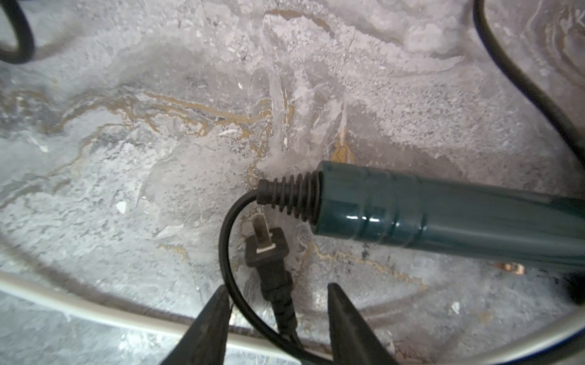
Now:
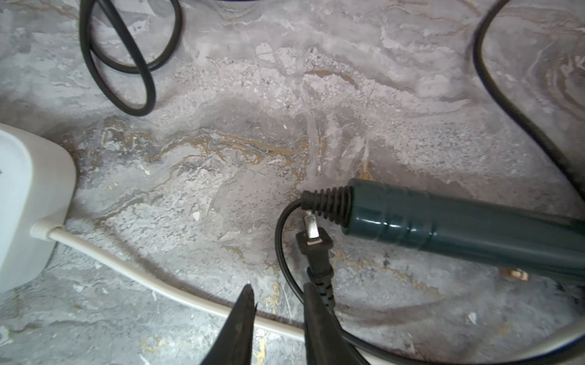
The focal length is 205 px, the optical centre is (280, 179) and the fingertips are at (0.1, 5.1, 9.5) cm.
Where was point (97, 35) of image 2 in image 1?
out of view
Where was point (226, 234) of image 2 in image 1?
[165, 230]
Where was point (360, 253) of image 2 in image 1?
[336, 244]
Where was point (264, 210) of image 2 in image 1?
[215, 196]
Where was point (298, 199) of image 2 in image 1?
[254, 189]
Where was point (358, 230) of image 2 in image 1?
[330, 228]
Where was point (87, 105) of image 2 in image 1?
out of view
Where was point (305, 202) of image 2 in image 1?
[262, 195]
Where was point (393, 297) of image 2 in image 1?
[372, 293]
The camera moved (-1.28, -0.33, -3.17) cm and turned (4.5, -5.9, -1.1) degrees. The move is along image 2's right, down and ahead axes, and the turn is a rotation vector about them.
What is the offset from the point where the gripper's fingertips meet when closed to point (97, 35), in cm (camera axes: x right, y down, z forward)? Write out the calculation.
Same point in image 1: out of view, so can't triangulate
Estimated depth: about 15.8 cm
Right of the camera: about -14.2 cm
Down from the camera: about -10.5 cm
From the fingertips = (right, down, depth) - fingertips = (-14.2, -10.5, 15.8) - (0.1, 5.1, 9.5) = (-14.3, -15.6, 6.3) cm
Between the fingers? no
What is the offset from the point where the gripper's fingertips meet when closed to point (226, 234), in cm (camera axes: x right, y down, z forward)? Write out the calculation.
Same point in image 1: (165, 230)
Lens distortion: small
Corrected for the turn = (165, 230) rotated by (-4.5, 5.9, 1.1) degrees = (188, 242)
Parallax in x = 188 - 226 = -38 px
Pixels from centre = 188 - 280 = -92 px
Depth = (focal length * move right - pixels from centre * move ahead) / parallax = (205 * (-1.28) - (-92) * (-3.17)) / (-38) = (-262.4 - 291.64) / (-38) = -554.04 / (-38) = 14.6 cm
Right of the camera: about -3.8 cm
Down from the camera: about 3.7 cm
From the fingertips = (right, down, depth) - fingertips = (-3.8, 3.7, 14.6) - (0.1, 5.1, 9.5) = (-3.9, -1.4, 5.1) cm
Between the fingers? no
